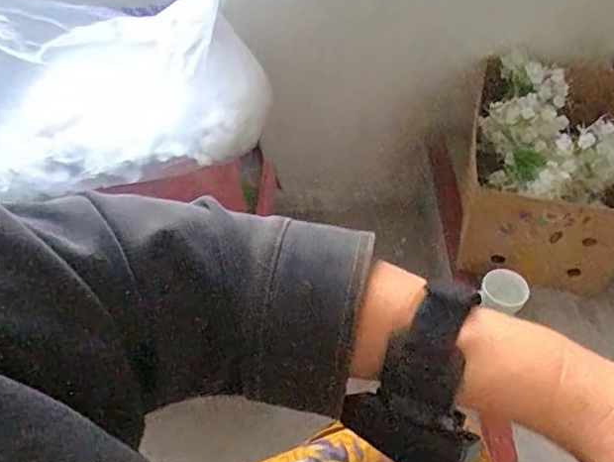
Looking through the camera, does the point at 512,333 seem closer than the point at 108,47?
Yes

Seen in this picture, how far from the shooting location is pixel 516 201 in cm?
71.0

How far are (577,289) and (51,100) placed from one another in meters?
0.723

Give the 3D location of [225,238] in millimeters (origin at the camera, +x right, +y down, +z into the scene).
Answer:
(-41, 4, 282)

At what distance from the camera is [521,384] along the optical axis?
0.235 meters

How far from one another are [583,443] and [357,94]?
2.660ft

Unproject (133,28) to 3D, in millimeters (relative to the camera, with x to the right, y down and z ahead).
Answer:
(-192, -224, 628)

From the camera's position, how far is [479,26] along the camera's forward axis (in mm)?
900

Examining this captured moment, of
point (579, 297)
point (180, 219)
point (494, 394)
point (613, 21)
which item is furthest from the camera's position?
point (613, 21)

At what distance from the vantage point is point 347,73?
36.75 inches

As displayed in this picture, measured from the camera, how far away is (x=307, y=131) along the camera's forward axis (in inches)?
38.90

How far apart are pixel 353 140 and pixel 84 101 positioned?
50.2 cm

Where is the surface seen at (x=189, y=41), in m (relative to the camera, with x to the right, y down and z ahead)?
(-0.124, -0.201, 0.599)

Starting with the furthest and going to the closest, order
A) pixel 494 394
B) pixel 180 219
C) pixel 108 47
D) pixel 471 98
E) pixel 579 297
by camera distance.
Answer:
pixel 471 98 > pixel 579 297 > pixel 108 47 > pixel 180 219 > pixel 494 394

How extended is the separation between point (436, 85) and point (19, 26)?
0.643 metres

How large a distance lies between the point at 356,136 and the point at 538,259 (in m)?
0.411

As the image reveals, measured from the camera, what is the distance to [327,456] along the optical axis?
15.51 inches

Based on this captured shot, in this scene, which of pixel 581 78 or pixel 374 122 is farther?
pixel 374 122

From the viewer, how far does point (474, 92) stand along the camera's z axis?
965mm

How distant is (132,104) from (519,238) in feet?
1.706

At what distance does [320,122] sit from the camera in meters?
0.984

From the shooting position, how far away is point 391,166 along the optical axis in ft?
3.510

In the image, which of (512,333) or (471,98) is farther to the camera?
(471,98)
